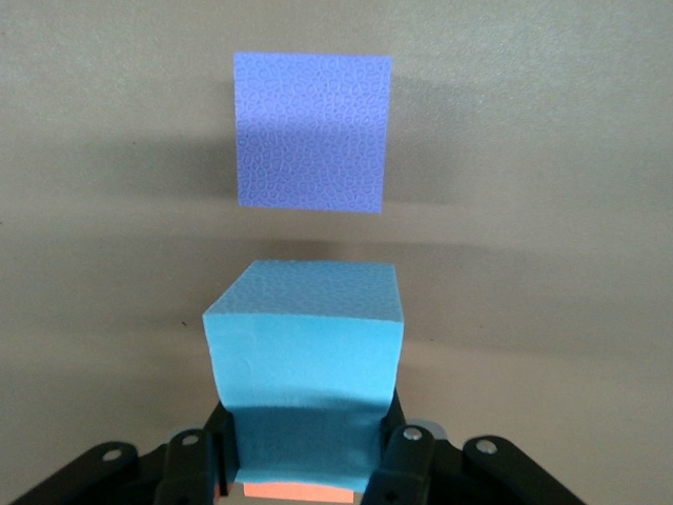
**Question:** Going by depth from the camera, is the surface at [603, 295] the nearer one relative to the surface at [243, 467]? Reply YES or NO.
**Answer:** NO

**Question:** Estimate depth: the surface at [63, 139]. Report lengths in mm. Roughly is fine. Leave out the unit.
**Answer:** 227

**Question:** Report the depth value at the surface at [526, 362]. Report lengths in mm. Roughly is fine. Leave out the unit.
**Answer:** 252

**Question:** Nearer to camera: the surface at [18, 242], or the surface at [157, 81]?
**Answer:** surface at [157, 81]

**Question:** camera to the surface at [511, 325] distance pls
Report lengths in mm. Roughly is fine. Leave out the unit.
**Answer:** 245

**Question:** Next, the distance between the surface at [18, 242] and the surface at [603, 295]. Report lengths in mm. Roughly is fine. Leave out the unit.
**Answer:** 355

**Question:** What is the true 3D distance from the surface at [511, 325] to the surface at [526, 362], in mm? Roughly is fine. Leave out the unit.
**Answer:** 28

